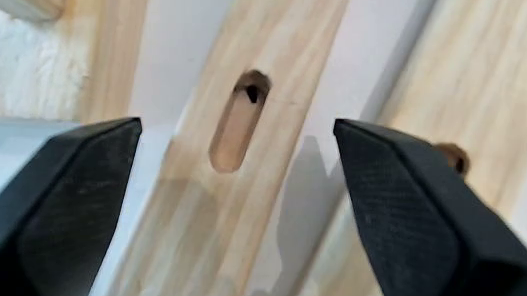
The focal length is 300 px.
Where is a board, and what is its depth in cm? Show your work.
Position in the image: (176, 290)
Edge pixels: (197, 84), (300, 127)
Span in the image = √((300 - 197)² + (127 - 84)²) = 112 px
Actual span ≈ 3.7 cm
Distance from the camera = focal length · actual span / span in the image = 300 · 3.7 / 112 = 9.9 cm
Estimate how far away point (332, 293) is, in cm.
9.9
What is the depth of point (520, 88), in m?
0.099
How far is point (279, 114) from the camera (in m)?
0.099
